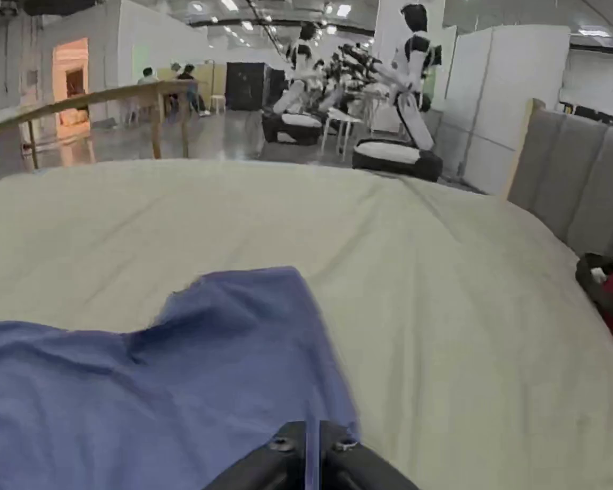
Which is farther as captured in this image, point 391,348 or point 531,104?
point 531,104

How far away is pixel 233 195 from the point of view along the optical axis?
1.996 feet

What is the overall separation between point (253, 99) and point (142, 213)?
795.8cm

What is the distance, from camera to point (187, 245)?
41.2 centimetres

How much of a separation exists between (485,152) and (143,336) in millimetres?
3143

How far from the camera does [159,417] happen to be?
16.3cm

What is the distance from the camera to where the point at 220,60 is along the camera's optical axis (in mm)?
6732

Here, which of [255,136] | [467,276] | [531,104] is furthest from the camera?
[255,136]

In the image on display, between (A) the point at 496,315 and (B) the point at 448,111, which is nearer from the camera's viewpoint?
(A) the point at 496,315

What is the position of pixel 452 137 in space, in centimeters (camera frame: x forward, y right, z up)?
(310.3, 164.0, 128.2)

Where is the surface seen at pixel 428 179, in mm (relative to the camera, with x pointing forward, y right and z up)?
(2207, 932, 533)

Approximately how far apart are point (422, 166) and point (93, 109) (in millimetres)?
7095

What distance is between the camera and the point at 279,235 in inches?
18.14

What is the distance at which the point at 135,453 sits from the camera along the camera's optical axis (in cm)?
13.8

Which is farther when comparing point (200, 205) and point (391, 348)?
point (200, 205)

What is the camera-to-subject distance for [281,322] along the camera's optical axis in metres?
0.274

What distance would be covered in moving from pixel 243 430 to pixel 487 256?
1.593 feet

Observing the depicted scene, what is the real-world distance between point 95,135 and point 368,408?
6866 mm

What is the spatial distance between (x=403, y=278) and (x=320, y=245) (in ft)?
0.425

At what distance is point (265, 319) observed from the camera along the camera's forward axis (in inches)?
10.91

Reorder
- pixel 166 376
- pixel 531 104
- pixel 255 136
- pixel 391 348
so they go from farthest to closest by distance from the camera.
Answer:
1. pixel 255 136
2. pixel 531 104
3. pixel 391 348
4. pixel 166 376

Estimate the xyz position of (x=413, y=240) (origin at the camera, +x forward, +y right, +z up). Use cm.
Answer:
(49.3, 18.1, 1.1)

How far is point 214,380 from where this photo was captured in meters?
0.195
